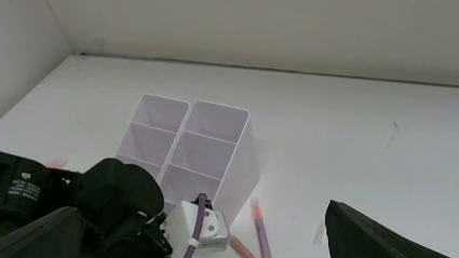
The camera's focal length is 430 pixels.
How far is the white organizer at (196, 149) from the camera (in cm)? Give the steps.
Physical size ≈ 21.7 cm
Edges: (120, 146), (258, 168)
Size in the image = √((258 − 120)² + (168 − 146)²) = 140 px
Depth = focal length × physical size / size in the image = 430 × 21.7 / 140 = 66.7 cm
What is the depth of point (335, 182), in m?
0.648
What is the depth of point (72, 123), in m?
0.898
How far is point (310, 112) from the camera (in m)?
0.772
